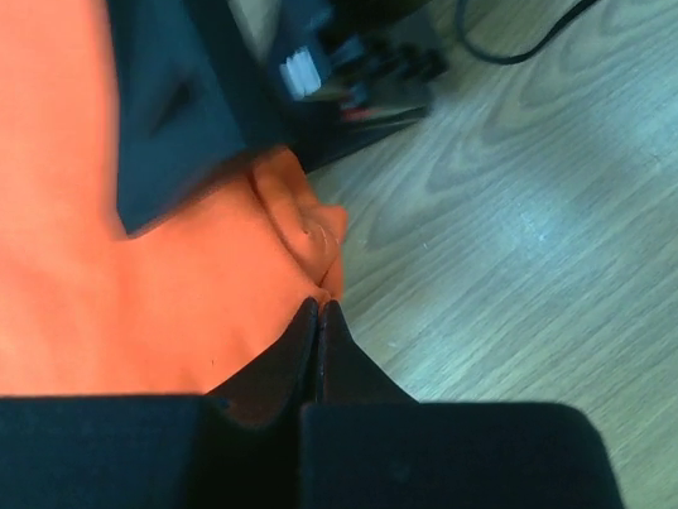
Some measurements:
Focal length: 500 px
The z-distance from the camera to the spot at (54, 346) is 22.6 cm.
Looking through the camera, the spot at (59, 91) is about 21.5 cm away.
Looking through the camera, the spot at (323, 9) is about 9.9 cm away.
The depth of the spot at (505, 0) is 19.3 cm.
The estimated depth of the spot at (13, 129) from the camera is 22.1 cm.
The z-distance from the camera to the spot at (594, 356) is 21.3 cm.
Seen from the camera, the spot at (294, 270) lies at a depth of 19.0 cm.
